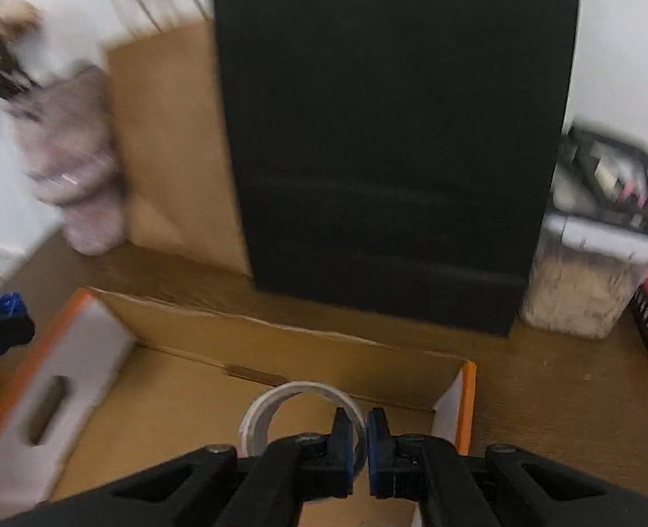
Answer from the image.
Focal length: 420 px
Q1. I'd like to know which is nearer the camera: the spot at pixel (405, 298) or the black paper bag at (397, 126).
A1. the black paper bag at (397, 126)

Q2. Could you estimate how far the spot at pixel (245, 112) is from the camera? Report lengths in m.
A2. 0.310 m

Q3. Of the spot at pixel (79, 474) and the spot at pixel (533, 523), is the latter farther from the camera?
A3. no

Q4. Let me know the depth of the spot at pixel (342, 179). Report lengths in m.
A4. 0.316 m

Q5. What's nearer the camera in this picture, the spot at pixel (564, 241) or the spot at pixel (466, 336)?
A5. the spot at pixel (564, 241)

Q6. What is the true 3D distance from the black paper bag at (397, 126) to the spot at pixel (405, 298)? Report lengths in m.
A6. 0.155 m

